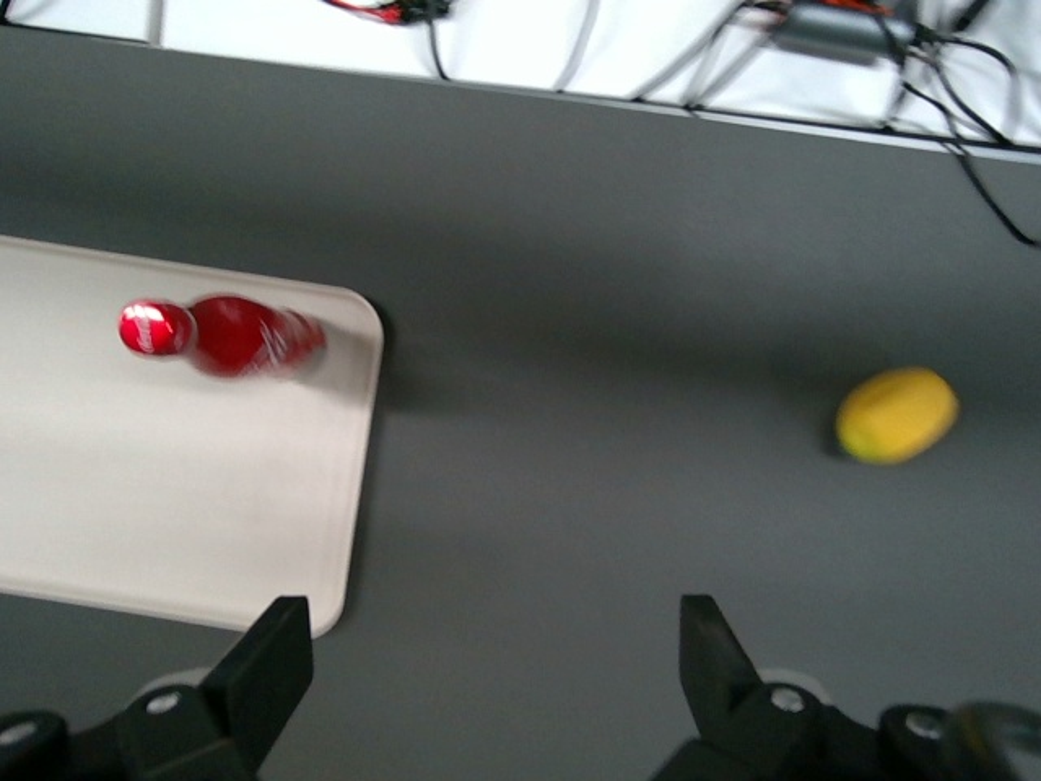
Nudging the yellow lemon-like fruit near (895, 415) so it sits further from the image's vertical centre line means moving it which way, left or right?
right

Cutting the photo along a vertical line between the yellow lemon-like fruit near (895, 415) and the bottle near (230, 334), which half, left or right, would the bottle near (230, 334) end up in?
left

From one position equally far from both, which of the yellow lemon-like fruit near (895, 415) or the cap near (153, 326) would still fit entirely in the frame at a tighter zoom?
the cap

